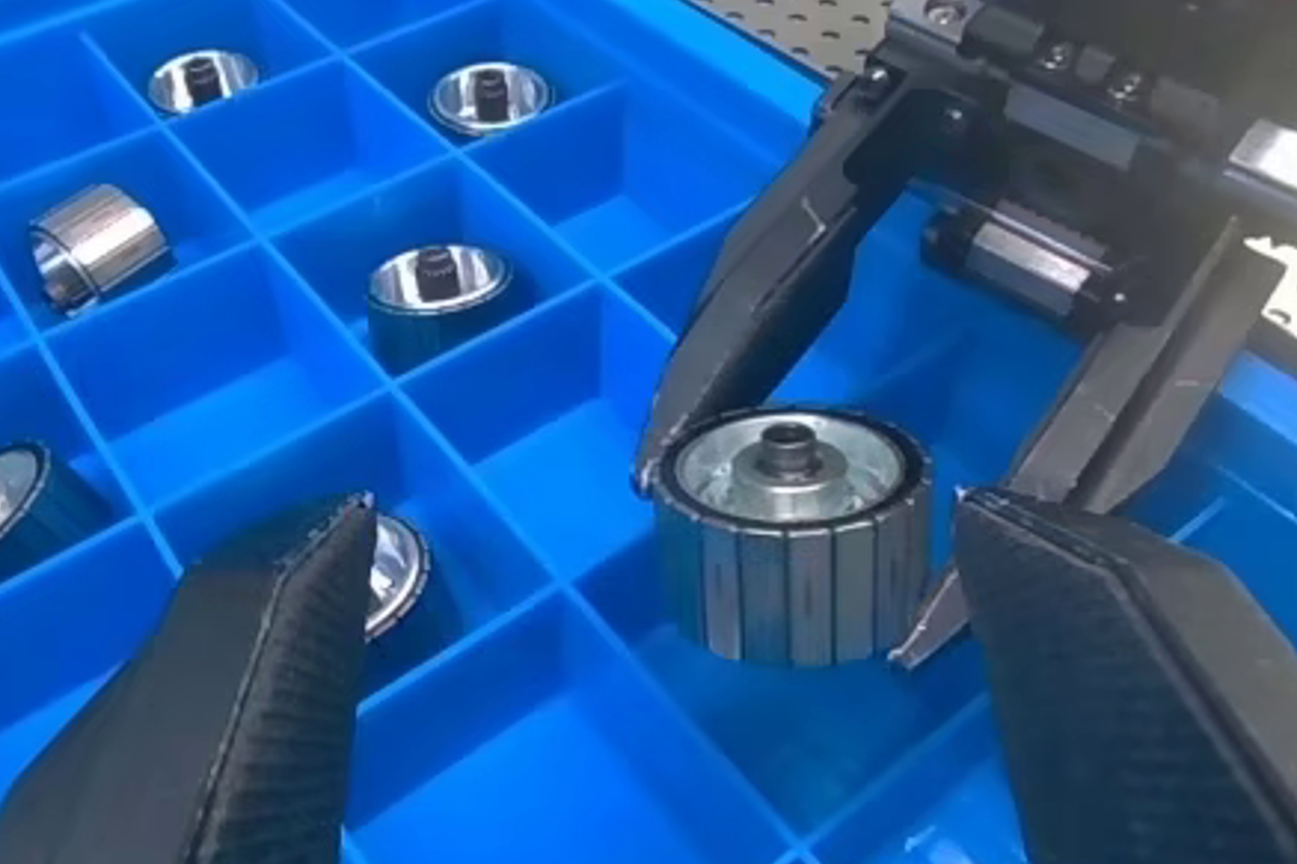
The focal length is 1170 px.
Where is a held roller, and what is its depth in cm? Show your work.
Pixel: (787, 532)
Opposite edges: (663, 537), (930, 537)
Apparent size = 930 - 663 = 267 px
Physical size ≈ 3.4 cm
Depth = focal length × physical size / apparent size = 1170 × 3.4 / 267 = 14.9 cm
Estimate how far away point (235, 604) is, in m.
0.077
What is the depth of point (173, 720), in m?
0.068
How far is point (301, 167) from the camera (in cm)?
30.8
